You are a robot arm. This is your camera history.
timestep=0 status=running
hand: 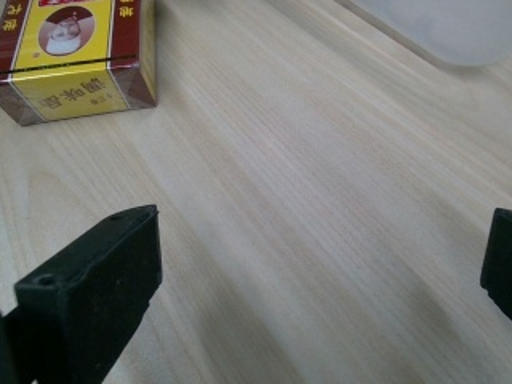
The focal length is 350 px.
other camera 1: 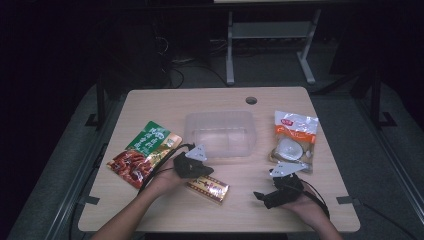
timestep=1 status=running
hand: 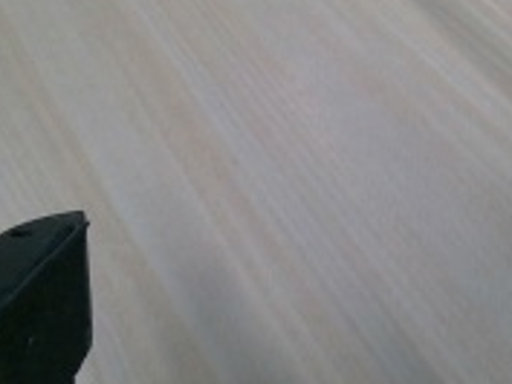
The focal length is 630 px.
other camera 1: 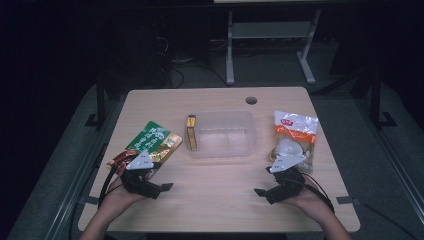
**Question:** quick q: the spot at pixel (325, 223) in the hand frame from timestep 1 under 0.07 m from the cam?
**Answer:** No.

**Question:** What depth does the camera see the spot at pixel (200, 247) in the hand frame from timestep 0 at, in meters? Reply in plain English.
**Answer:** 0.125 m.

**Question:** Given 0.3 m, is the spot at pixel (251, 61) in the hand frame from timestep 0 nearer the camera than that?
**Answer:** Yes.

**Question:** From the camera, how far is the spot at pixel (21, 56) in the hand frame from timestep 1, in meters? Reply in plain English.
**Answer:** Depth: 0.184 m.

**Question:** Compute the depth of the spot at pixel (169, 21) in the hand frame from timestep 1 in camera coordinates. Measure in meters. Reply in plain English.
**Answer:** About 0.187 m from the camera.

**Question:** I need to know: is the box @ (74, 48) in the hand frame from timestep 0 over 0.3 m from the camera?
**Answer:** No.

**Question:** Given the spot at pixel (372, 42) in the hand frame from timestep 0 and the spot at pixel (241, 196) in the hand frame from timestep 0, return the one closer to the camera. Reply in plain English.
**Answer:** the spot at pixel (241, 196) in the hand frame from timestep 0

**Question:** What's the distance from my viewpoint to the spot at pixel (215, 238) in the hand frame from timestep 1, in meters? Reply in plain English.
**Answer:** Looks like 0.153 m.

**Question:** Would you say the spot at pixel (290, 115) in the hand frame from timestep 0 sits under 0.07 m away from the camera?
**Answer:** No.

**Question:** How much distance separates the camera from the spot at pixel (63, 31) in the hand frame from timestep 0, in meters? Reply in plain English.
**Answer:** Maybe 0.151 m.

